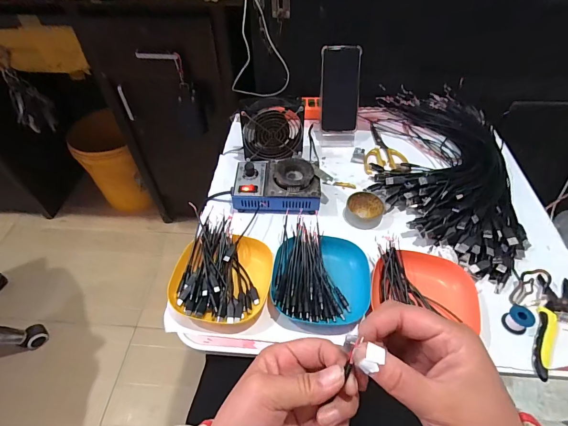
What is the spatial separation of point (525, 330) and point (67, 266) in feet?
4.057

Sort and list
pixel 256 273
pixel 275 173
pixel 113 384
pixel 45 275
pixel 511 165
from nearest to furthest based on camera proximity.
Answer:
pixel 256 273 → pixel 275 173 → pixel 511 165 → pixel 113 384 → pixel 45 275

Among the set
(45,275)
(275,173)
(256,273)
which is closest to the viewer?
(256,273)

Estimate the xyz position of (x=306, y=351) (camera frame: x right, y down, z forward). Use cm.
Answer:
(1.8, 10.7, 25.9)

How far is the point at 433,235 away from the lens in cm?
52.3

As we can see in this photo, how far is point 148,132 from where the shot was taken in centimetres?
91.6

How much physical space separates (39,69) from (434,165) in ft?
3.148

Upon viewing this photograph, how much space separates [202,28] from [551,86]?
76.6 cm

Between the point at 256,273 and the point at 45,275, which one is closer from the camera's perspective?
the point at 256,273

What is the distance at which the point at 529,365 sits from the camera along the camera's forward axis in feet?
1.371

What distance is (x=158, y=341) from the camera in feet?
3.139

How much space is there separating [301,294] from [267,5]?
0.555m

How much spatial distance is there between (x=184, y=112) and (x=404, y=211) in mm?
572

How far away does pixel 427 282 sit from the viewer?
0.488m

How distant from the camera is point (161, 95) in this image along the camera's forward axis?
814 millimetres

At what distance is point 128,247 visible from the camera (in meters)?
1.162

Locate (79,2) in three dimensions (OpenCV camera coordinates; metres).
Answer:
(-0.397, -0.409, 0.650)

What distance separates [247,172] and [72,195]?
3.402 ft

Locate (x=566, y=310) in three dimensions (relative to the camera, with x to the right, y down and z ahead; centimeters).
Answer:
(38.9, 13.5, 46.1)

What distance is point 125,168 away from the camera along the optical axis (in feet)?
3.792

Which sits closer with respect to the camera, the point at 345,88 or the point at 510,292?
the point at 510,292

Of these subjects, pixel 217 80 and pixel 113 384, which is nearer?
pixel 217 80

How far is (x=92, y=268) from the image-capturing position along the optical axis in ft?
3.644
